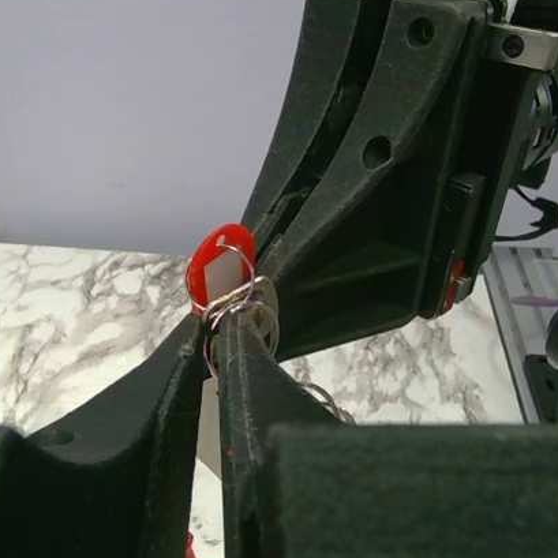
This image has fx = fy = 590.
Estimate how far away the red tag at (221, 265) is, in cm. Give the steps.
Actual size ≈ 1.6 cm
Edges: (205, 239), (235, 288)
Size in pixels = √((235 - 205)² + (288 - 239)²) = 57 px
Depth = focal length · actual size / size in pixels = 590 · 1.6 / 57 = 16.6 cm
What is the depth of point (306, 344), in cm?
18.5
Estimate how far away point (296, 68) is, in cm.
18.1
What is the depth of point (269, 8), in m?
0.667
